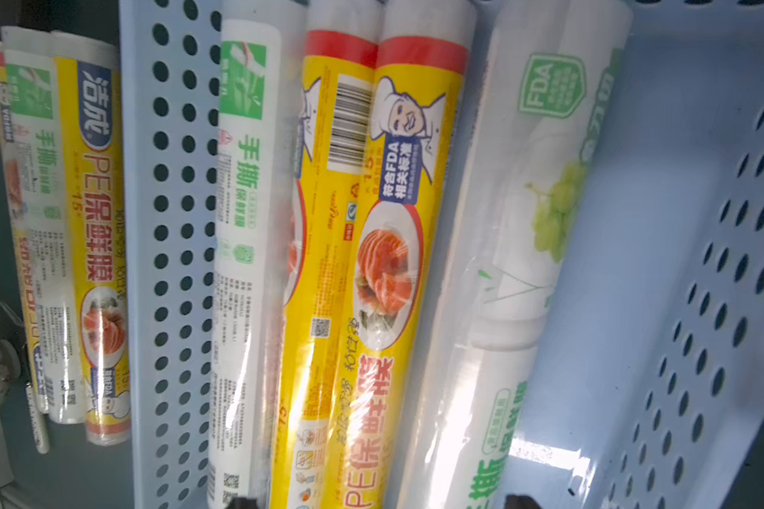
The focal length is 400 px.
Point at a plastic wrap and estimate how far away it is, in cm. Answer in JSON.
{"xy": [428, 17], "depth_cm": 15.3}
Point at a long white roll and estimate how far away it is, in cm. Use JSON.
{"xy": [561, 27], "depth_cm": 13.1}
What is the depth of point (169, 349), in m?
0.237
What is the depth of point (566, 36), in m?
0.131
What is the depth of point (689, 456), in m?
0.125
